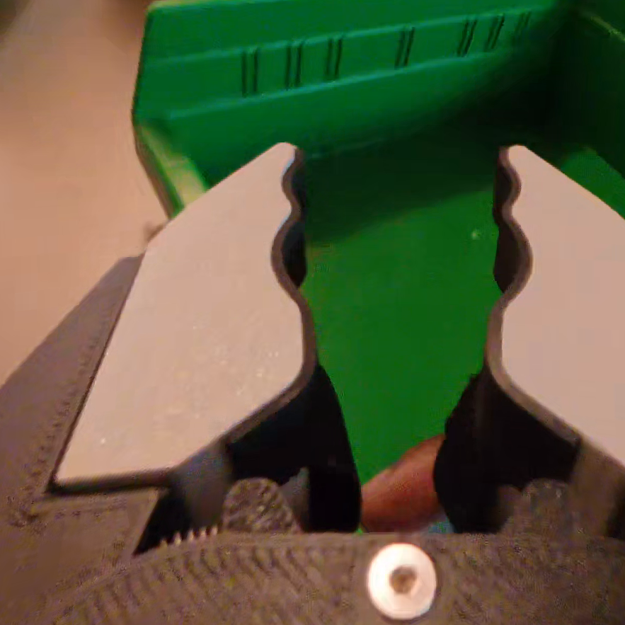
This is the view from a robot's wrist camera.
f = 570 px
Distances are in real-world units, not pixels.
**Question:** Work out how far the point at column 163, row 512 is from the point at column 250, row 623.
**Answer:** 1.8 cm.

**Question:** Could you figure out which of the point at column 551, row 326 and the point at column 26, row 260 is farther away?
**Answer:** The point at column 26, row 260.

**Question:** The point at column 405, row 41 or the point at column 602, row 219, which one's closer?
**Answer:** The point at column 602, row 219.

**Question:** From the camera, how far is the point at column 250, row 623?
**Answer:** 5.5 cm.

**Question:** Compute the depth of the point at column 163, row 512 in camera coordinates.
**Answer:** 7.0 cm.

